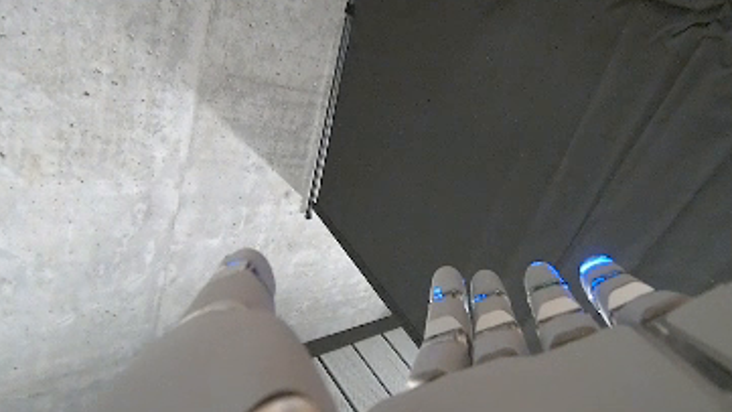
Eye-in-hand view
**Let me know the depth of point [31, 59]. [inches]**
approx. 34.3 inches

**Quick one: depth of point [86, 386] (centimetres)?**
approx. 131.4 centimetres

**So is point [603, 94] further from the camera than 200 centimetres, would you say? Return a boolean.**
false

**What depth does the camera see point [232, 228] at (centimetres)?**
approx. 134.6 centimetres

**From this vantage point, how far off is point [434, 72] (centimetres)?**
approx. 96.6 centimetres

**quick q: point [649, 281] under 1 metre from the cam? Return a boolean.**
true

